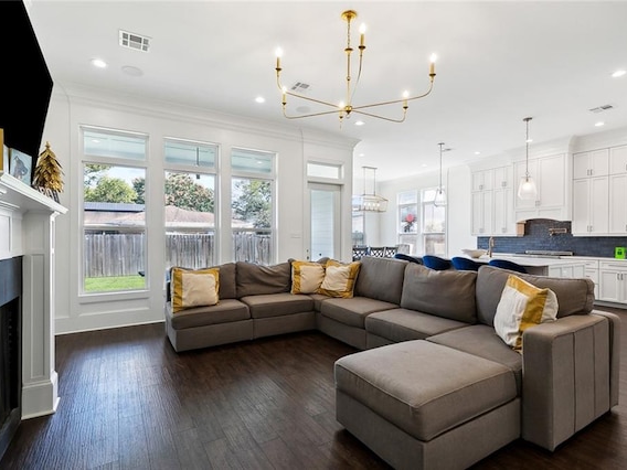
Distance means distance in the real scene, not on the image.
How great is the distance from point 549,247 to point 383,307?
529cm

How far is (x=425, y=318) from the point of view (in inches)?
118

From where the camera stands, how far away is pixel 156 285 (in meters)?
4.56

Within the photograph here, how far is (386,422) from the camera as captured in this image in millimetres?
1721

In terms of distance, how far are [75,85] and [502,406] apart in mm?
5325

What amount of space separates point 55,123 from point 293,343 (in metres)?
3.97

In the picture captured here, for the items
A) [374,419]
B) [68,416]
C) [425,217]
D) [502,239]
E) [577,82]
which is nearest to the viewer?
[374,419]

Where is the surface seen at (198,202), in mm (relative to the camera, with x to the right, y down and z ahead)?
(-1775, -496, 4938)

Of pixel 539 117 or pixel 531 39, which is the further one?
pixel 539 117

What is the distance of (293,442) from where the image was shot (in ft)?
6.36

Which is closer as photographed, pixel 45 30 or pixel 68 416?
pixel 68 416

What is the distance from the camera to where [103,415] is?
2213 millimetres

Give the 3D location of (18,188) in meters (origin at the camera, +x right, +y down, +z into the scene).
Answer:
(-1.35, -0.21, 1.44)

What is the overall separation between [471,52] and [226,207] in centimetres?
369

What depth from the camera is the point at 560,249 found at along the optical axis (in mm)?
6688

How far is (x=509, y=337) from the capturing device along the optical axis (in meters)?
2.22

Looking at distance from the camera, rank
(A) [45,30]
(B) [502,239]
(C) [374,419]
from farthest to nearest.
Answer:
(B) [502,239]
(A) [45,30]
(C) [374,419]

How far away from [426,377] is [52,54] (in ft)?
14.7

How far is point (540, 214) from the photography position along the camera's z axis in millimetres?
6652

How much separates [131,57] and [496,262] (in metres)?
4.91

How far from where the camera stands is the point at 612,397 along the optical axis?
2.27m

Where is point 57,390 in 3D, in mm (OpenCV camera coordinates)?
(-2023, 1228, 2510)

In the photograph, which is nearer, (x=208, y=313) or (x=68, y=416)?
(x=68, y=416)
